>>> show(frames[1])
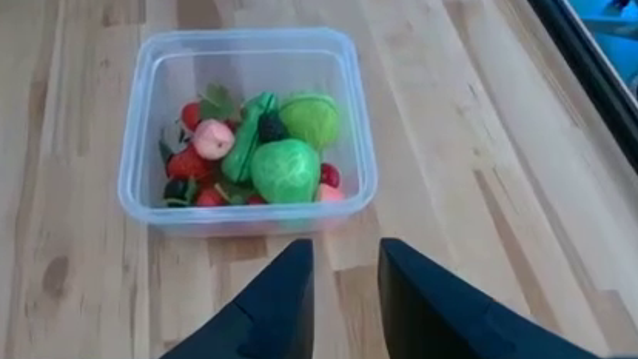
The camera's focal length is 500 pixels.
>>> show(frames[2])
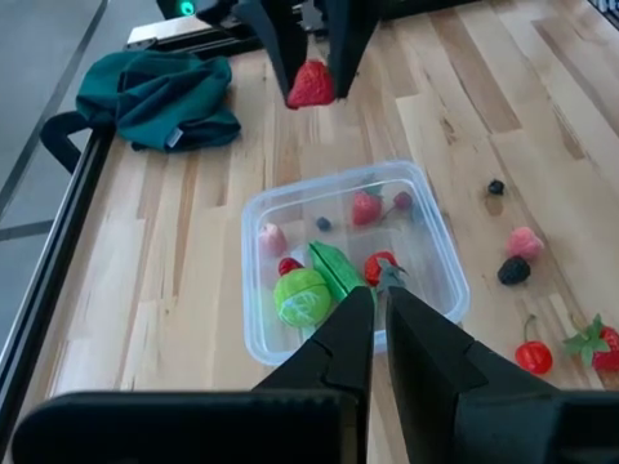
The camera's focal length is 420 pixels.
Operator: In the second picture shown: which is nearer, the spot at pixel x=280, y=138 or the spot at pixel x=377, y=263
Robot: the spot at pixel x=377, y=263
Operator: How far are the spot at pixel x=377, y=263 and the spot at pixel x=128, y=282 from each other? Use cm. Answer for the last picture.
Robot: 27.8 centimetres
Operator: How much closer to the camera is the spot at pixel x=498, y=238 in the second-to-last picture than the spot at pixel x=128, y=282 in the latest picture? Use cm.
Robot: 8.6 centimetres
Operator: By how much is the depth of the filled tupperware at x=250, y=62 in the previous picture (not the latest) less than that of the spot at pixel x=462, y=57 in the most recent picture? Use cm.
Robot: 16.6 centimetres
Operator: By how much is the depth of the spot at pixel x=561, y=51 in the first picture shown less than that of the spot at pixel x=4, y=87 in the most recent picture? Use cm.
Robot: 256.8 centimetres
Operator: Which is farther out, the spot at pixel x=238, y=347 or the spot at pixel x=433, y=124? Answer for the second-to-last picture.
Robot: the spot at pixel x=433, y=124
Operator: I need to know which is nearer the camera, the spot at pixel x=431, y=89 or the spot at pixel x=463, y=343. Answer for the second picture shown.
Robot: the spot at pixel x=463, y=343
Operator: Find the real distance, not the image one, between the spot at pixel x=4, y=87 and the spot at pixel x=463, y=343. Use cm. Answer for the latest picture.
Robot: 381.6 centimetres
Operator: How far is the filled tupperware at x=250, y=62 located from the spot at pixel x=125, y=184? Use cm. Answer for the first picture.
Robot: 16.1 centimetres
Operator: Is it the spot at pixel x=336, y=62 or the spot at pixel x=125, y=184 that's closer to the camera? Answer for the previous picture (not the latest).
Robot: the spot at pixel x=125, y=184
